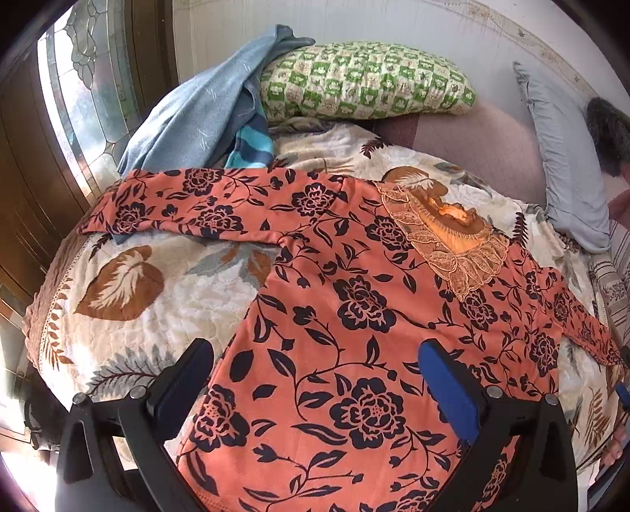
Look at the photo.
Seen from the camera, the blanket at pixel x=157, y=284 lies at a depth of 0.250m.
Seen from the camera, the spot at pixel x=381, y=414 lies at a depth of 0.199m.
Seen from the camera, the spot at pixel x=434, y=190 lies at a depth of 0.439m.
